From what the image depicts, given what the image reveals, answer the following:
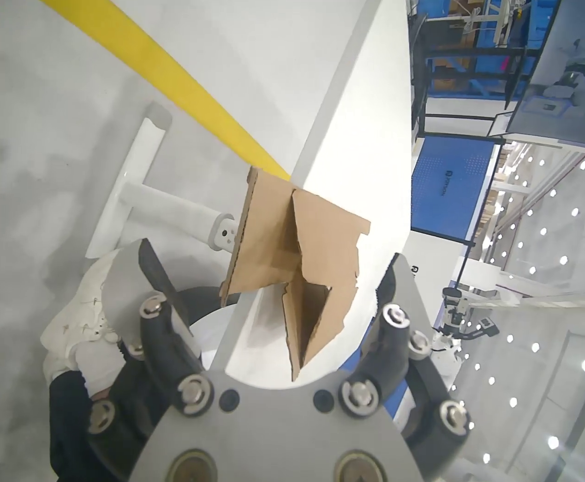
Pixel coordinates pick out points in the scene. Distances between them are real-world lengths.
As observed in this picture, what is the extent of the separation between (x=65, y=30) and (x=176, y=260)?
61.7 centimetres

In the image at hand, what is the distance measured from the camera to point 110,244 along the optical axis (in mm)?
542

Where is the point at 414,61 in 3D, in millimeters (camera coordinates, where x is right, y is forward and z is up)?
(1148, 2051, 1691)

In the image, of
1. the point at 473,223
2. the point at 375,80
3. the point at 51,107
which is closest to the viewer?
the point at 375,80

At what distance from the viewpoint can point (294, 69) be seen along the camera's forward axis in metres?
0.95

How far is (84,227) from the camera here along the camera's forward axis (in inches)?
19.70

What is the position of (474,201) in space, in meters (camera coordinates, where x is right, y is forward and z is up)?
(2.462, 3.021, 0.542)

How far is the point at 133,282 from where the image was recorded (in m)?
0.08

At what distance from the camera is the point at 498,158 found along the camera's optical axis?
304.5cm

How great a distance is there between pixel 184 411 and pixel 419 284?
141.06 inches

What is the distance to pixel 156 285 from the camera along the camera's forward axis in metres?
0.09

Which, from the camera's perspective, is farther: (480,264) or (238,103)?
(480,264)

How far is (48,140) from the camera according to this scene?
0.40 meters

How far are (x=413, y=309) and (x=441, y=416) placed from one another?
0.124 ft

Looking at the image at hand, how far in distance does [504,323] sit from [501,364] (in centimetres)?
87.7

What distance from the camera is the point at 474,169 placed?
3.10m

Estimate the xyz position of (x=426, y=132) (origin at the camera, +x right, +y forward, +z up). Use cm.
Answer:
(211.9, 354.2, 172.3)

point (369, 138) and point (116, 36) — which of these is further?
point (116, 36)

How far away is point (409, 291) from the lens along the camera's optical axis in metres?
0.10

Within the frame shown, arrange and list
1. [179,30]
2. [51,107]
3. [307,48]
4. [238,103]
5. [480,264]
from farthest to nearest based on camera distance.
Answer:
1. [480,264]
2. [307,48]
3. [238,103]
4. [179,30]
5. [51,107]

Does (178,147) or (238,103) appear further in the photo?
(238,103)

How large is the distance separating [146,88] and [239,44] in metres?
0.37

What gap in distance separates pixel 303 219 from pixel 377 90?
0.17 metres
